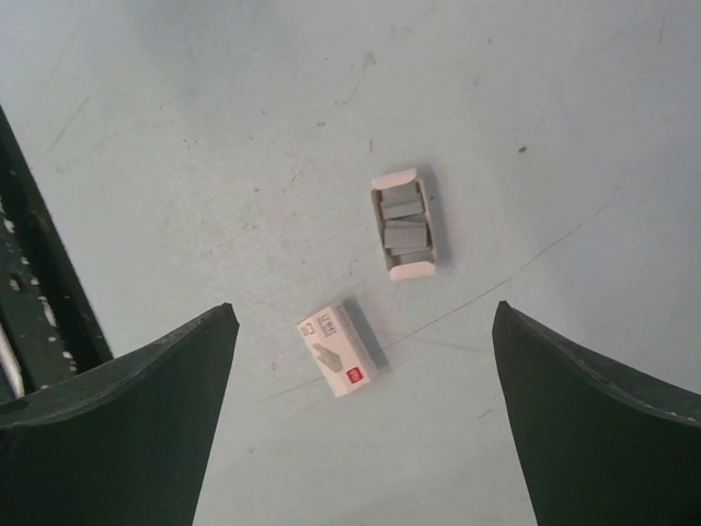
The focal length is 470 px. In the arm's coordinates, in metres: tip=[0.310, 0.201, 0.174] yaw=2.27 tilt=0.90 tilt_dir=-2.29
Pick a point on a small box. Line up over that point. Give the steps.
Small box: pixel (326, 329)
Where the gripper would land: (409, 286)
Error right in the image ≈ -0.050 m
Error up in the image ≈ -0.026 m
Image right, in the arm's axes = (cos(yaw), sin(yaw)) = (cos(2.27), sin(2.27)) = (-0.644, 0.765)
Image up, in the arm's axes = (-sin(yaw), cos(yaw)) = (-0.765, -0.644)
Move = error right · image right + error up · image up = -0.050 · (-0.644, 0.765) + (-0.026) · (-0.765, -0.644) = (0.052, -0.022) m
Goal = tip + move = (0.310, 0.201) + (0.052, -0.022) = (0.362, 0.179) m
Distance to move = √(0.052² + (-0.022)²) = 0.056 m
Lined up already (within 0.02 m)? 0.056 ≥ 0.02, so no
